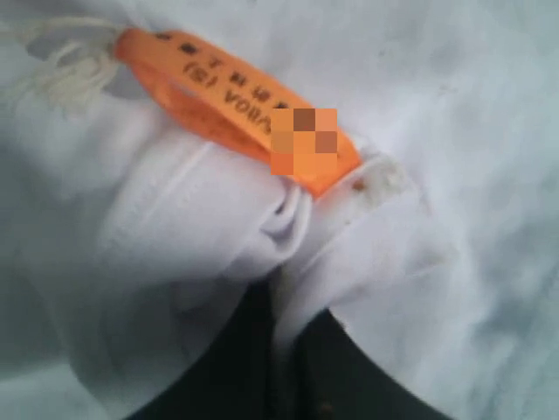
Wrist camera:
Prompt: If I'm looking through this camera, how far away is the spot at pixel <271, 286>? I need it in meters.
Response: 0.104 m

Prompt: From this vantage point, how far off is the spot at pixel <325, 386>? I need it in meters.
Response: 0.069 m

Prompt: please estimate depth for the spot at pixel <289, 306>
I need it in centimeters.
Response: 9.8 cm

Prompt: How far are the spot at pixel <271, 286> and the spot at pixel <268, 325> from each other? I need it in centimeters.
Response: 1.4 cm

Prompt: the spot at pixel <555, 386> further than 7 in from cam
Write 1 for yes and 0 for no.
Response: 0

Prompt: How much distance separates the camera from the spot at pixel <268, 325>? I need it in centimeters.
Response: 9.1 cm

